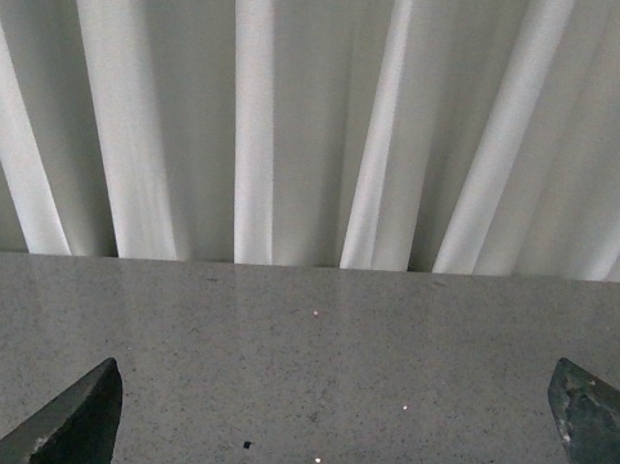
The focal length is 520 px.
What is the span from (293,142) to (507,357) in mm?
320

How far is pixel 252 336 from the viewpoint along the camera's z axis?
1.753ft

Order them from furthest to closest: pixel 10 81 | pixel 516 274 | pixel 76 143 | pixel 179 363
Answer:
pixel 516 274 → pixel 76 143 → pixel 10 81 → pixel 179 363

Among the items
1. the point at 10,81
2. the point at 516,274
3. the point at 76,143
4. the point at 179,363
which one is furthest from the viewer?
the point at 516,274

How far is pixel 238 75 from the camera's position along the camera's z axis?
0.531m

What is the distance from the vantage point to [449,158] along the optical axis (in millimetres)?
619

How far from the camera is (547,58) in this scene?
0.508 meters

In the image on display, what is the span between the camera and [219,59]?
563 millimetres

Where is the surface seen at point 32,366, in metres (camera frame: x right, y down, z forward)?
(-0.269, 0.131, 0.474)

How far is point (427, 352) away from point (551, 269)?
0.900 ft

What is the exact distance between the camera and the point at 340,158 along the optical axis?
0.621 meters

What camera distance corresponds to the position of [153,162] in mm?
578

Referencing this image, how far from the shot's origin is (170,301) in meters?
0.582

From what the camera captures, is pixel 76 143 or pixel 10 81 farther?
pixel 76 143

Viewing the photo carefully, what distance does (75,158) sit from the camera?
603mm

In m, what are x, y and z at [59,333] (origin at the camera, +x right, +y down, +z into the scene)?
(-0.264, 0.107, 0.520)

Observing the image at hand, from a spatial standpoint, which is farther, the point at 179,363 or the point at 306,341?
the point at 306,341

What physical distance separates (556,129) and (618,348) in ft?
0.796

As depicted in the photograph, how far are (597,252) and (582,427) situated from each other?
65.2 cm

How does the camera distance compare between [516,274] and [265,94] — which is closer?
[265,94]

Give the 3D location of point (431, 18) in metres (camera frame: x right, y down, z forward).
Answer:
(0.111, -0.195, 0.491)

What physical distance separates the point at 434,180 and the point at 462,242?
84mm

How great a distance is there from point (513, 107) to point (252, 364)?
1.203 feet
